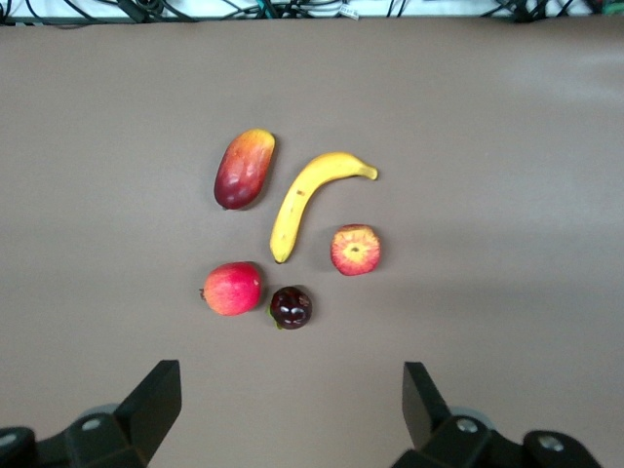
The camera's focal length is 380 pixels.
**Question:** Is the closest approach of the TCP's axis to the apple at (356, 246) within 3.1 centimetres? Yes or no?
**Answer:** No

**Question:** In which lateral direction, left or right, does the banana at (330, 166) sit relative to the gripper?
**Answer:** right

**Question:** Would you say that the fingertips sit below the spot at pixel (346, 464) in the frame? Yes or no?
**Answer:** No

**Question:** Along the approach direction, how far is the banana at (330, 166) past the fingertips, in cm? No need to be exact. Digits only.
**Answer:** 37

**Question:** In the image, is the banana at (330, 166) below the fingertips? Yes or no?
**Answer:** No

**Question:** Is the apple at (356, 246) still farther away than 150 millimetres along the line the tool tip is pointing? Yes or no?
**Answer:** Yes

